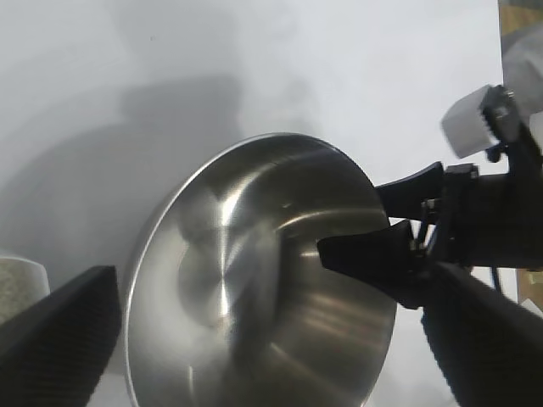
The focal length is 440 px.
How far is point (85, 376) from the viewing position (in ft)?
0.340

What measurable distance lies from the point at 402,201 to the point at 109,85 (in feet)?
0.737

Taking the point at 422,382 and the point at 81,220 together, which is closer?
the point at 81,220

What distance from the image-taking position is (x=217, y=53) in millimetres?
372

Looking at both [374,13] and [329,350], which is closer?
[329,350]

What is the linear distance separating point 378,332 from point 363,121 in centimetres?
24.1

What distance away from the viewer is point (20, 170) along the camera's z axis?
0.921 feet

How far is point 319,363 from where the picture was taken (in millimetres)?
317

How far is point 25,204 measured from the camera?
0.926 ft

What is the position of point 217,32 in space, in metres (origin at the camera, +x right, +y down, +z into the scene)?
(-0.050, -0.135, 0.373)

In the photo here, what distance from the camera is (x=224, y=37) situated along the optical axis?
1.236 feet

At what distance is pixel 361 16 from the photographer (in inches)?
19.05

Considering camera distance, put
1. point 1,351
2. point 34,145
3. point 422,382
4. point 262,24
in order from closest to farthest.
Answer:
point 1,351, point 34,145, point 262,24, point 422,382

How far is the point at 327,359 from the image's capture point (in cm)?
31.7

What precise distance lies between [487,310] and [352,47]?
1.382ft

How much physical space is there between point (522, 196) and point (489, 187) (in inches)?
0.77

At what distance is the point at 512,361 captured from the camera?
3.32 inches

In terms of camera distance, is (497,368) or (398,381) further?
(398,381)

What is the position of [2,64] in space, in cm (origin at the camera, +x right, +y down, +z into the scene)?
(-17.1, -7.9, 27.5)

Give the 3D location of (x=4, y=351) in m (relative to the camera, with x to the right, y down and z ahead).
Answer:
(-0.048, 0.028, 0.078)

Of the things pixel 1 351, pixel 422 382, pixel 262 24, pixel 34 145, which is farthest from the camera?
pixel 422 382

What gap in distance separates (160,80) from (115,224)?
0.115m

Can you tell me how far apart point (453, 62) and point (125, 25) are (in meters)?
0.438
